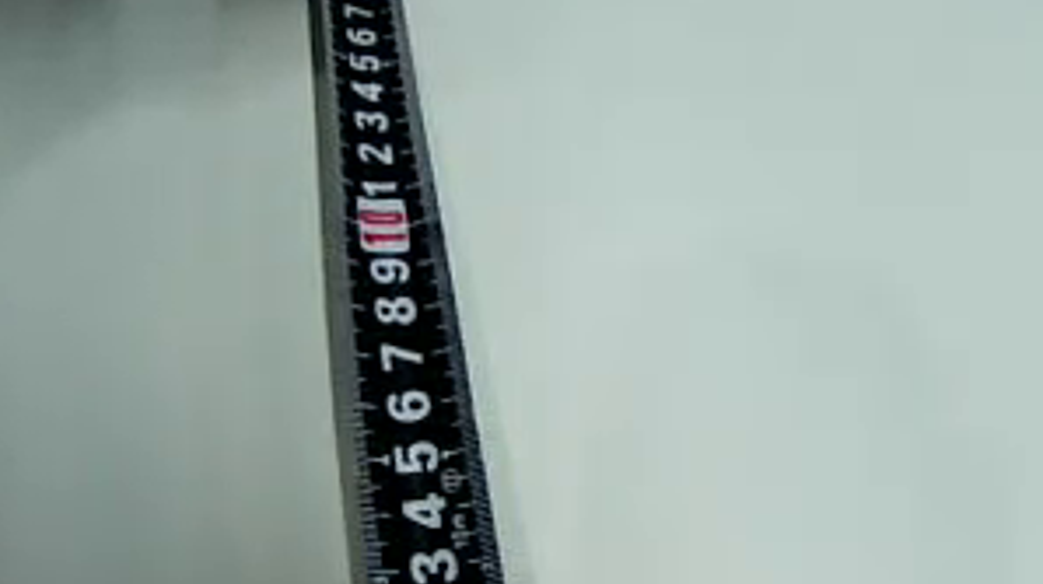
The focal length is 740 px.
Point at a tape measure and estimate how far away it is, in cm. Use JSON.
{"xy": [428, 571], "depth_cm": 12.2}
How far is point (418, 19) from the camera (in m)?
0.192
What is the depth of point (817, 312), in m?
0.152
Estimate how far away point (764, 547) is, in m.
0.133
